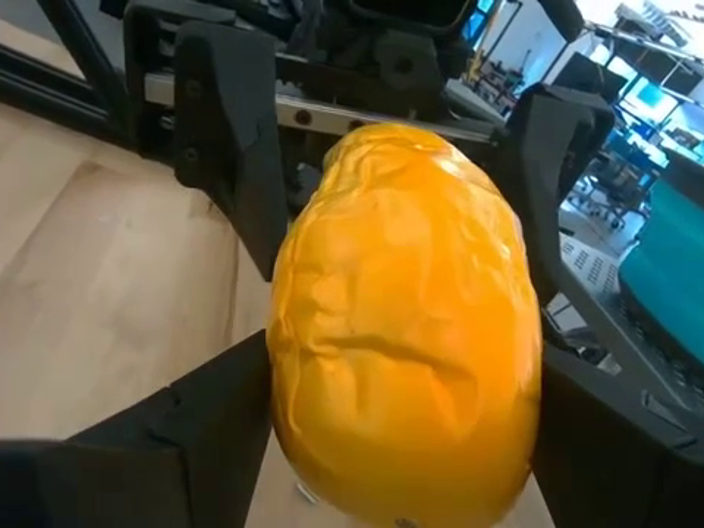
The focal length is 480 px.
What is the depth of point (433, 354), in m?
0.076
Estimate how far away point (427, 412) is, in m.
0.075
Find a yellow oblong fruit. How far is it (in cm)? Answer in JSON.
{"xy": [407, 335], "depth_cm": 7.7}
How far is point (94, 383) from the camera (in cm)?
24.8
